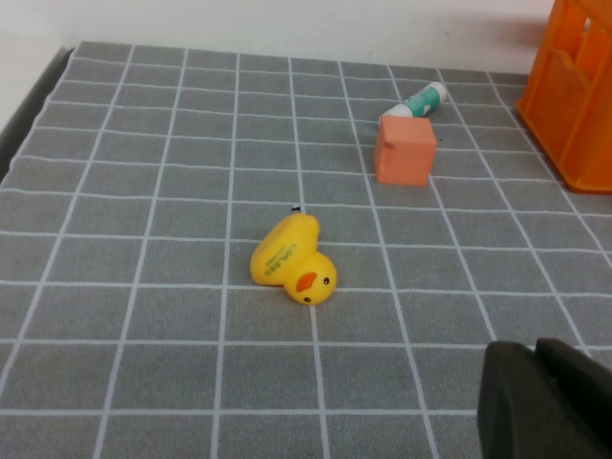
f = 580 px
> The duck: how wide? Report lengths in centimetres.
4.5 centimetres
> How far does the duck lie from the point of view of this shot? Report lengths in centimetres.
30.4 centimetres
